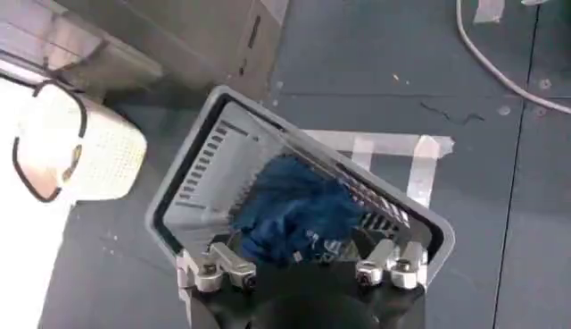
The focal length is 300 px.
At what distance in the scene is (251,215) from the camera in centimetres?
54.1

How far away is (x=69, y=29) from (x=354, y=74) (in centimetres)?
47.6

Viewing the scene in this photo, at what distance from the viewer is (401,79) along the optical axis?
50.7 cm

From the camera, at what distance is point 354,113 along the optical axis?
21.30 inches

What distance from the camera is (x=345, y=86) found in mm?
561

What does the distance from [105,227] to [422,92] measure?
918 mm

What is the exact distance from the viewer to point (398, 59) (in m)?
0.517

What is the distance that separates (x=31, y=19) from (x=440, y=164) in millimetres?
652

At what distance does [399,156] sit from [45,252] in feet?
3.997

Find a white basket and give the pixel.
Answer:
[76, 152]

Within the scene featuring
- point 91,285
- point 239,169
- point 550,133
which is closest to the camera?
point 550,133

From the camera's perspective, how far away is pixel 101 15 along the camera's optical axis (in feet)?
1.308

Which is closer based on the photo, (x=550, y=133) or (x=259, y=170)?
(x=550, y=133)

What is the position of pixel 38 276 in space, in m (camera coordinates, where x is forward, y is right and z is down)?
(1.030, -0.872, 0.381)

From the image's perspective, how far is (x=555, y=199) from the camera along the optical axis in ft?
1.224

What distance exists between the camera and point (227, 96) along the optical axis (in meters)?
0.459

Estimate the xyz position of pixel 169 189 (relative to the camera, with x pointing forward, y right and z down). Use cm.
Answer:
(47.7, -19.0, 3.5)
